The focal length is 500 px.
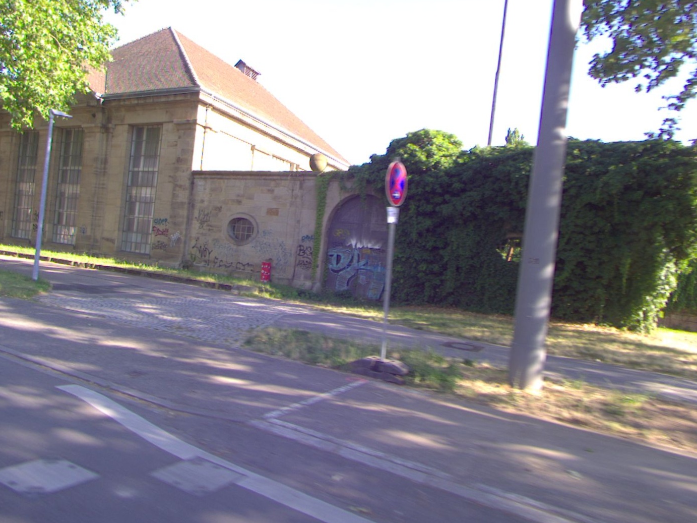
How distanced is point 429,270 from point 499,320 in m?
2.85

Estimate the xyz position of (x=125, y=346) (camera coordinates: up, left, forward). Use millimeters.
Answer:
(-1292, 3505, 7623)

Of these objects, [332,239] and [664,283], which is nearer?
[664,283]

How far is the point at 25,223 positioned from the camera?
28.5 m

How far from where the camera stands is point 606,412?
6254 mm

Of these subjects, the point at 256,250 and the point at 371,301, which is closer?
the point at 371,301

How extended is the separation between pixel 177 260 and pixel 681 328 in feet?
79.8

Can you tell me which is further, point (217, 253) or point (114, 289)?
point (217, 253)

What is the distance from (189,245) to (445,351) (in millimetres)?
16331

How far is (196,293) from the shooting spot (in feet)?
52.2

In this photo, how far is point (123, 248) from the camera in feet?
82.2

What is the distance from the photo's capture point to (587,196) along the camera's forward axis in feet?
47.4

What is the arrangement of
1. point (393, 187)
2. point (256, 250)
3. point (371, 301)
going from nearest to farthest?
point (393, 187), point (371, 301), point (256, 250)

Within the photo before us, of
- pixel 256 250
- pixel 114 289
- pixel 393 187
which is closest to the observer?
pixel 393 187

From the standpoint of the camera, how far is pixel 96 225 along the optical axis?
83.4 ft

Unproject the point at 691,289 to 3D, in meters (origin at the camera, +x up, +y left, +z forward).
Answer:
(-1.31, -16.30, 24.55)

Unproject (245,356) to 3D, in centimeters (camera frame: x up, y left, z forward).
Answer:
(-142, 161, 763)

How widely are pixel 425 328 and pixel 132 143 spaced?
19.8 metres

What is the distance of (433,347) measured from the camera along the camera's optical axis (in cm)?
986

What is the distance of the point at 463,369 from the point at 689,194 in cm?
1034

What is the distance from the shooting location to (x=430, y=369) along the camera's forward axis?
729cm

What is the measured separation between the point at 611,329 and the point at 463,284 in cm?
450

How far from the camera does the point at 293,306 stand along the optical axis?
14.9 meters
